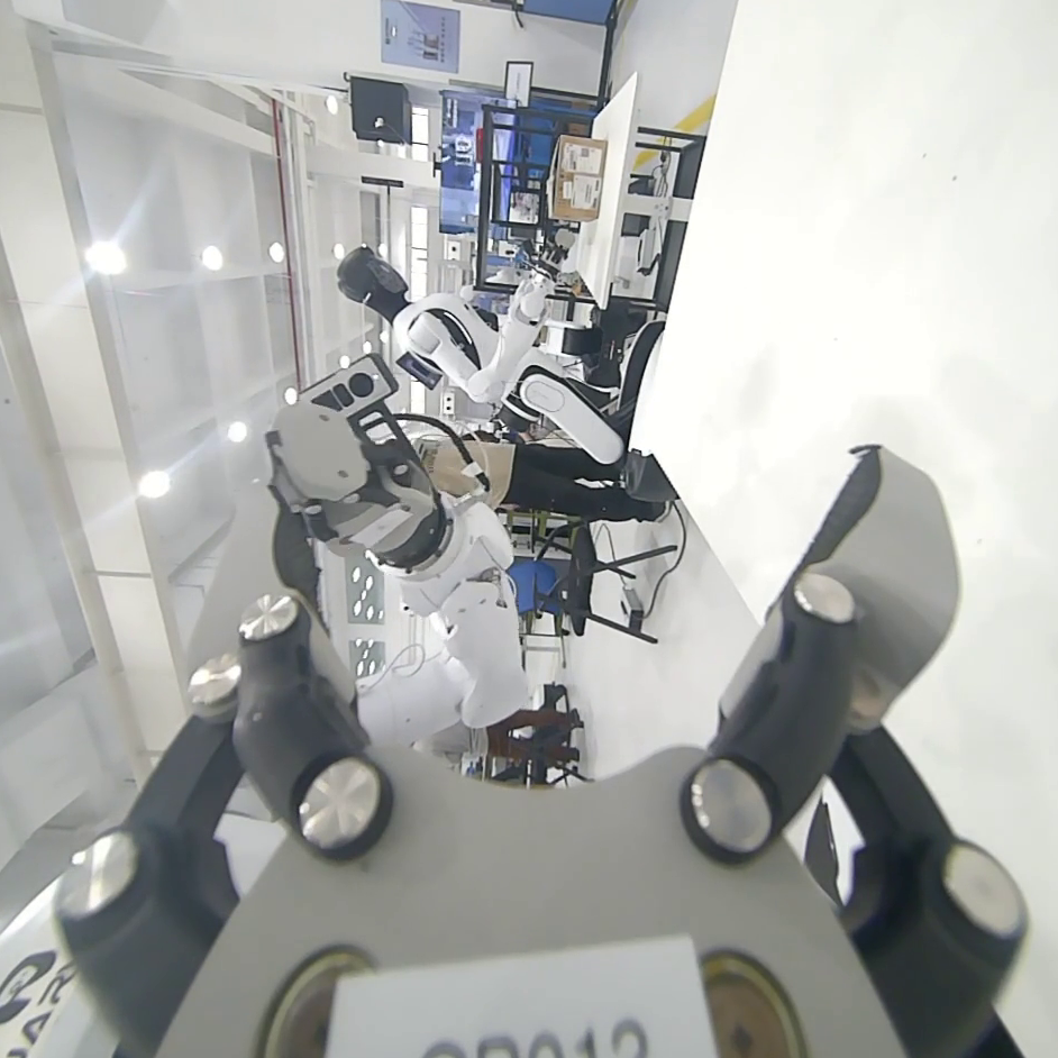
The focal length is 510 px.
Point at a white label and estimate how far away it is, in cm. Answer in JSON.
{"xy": [622, 1010], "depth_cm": 4.2}
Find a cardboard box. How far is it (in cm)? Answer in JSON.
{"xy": [577, 162], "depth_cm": 161.9}
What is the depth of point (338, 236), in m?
6.131
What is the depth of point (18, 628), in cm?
411.9
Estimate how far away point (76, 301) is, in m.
3.971
